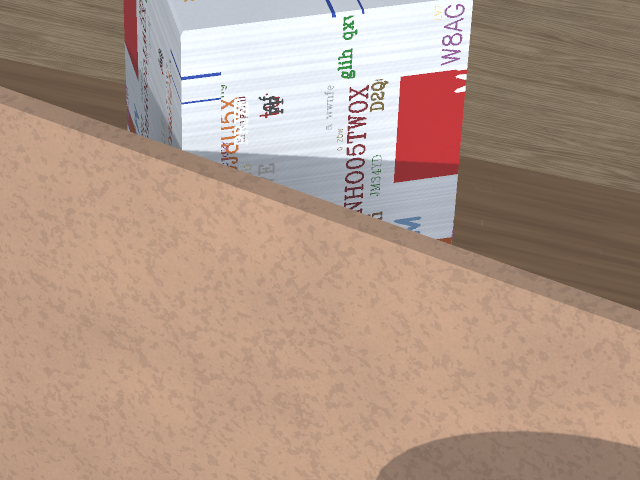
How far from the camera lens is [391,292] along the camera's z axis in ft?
1.65

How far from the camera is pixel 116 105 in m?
0.82

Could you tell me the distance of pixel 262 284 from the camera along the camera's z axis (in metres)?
0.52

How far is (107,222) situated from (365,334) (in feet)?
0.24

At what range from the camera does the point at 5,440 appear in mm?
610

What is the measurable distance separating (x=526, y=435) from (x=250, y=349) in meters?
0.07

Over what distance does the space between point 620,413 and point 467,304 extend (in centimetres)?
4.2

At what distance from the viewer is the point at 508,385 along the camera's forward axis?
502 millimetres

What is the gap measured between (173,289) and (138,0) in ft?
0.25

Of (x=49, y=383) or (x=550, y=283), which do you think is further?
(x=49, y=383)

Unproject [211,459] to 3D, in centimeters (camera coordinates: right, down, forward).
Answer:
(-2.9, 5.8, 57.0)

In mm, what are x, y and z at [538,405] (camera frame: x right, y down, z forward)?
(51, 38, 501)

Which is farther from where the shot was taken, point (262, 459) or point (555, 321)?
point (262, 459)

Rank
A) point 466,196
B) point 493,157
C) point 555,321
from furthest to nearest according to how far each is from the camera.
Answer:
point 493,157 > point 466,196 > point 555,321

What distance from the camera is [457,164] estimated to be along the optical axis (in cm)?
54.5

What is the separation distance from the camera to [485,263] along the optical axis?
1.607 feet

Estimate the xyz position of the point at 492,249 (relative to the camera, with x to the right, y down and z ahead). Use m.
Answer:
(0.061, 0.003, 0.763)

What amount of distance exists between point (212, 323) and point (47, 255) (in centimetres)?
4.9

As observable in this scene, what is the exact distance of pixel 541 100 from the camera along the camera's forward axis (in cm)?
213.7

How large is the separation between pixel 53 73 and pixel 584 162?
4.171 ft

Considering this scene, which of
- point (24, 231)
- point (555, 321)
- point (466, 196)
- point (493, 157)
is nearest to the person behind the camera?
point (555, 321)

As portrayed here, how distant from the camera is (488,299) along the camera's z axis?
1.608 feet
